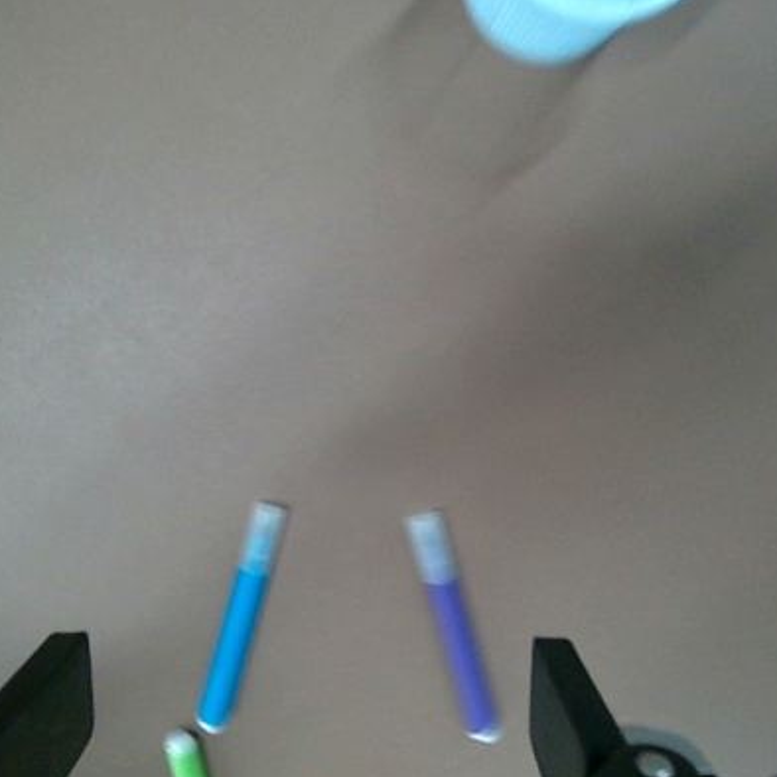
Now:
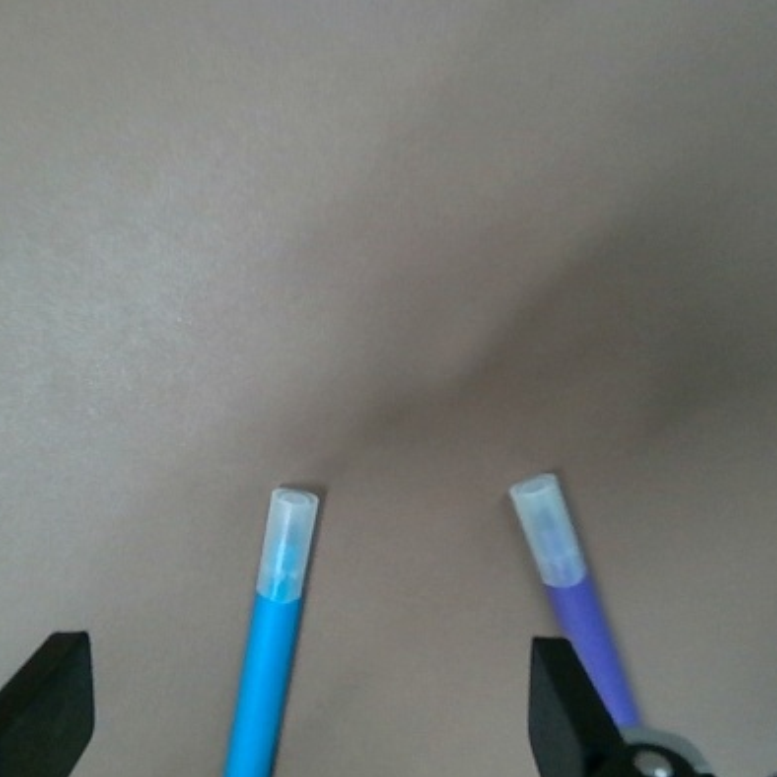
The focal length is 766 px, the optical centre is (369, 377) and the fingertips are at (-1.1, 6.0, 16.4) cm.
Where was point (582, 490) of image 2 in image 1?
[462, 522]
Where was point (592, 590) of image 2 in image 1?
[460, 588]
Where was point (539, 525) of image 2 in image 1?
[423, 543]
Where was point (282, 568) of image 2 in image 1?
[257, 553]
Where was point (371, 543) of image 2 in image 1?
[321, 547]
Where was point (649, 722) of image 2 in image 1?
[495, 683]
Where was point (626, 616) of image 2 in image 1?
[486, 606]
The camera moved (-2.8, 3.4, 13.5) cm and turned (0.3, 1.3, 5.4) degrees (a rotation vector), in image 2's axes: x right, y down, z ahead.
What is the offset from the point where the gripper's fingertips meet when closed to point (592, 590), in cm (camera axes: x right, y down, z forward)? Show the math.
In image 1: (460, 588)
Lens distortion: small
With the camera's turn undone = (460, 588) rotated by (-0.3, -1.3, -5.4) degrees = (462, 583)
Disparity in x = 462 - 592 = -130 px
Pixels from centre = 462 - 369 = 93 px
Depth = (focal length * move right - pixels from centre * move ahead) / disparity = (766 * (-2.8) - 93 * 13.5) / (-130) = (-2144.8 - 1255.5) / (-130) = -3400.3 / (-130) = 26.2 cm
Right of the camera = (x - centre x) * depth / focal length = (592 - 369) * 26.2 / 766 = 7.6 cm
Down from the camera = (y - centre y) * depth / focal length = (590 - 377) * 26.2 / 766 = 7.3 cm
From the fingertips = (right, down, depth) - fingertips = (7.6, 7.3, 26.2) - (-1.1, 6.0, 16.4) = (8.7, 1.3, 9.8) cm
Between the fingers? no
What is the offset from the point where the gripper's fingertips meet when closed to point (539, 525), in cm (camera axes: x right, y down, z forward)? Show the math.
In image 1: (423, 543)
Lens distortion: small
With the camera's turn undone = (423, 543) rotated by (-0.3, -1.3, -5.4) degrees = (421, 542)
Disparity in x = 421 - 539 = -118 px
Pixels from centre = 421 - 369 = 52 px
Depth = (focal length * move right - pixels from centre * move ahead) / disparity = (766 * (-2.8) - 52 * 13.5) / (-118) = (-2144.8 - 702) / (-118) = -2846.8 / (-118) = 24.1 cm
Right of the camera = (x - centre x) * depth / focal length = (539 - 369) * 24.1 / 766 = 5.3 cm
Down from the camera = (y - centre y) * depth / focal length = (525 - 377) * 24.1 / 766 = 4.7 cm
From the fingertips = (right, down, depth) - fingertips = (5.3, 4.7, 24.1) - (-1.1, 6.0, 16.4) = (6.4, -1.3, 7.7) cm
Between the fingers? no
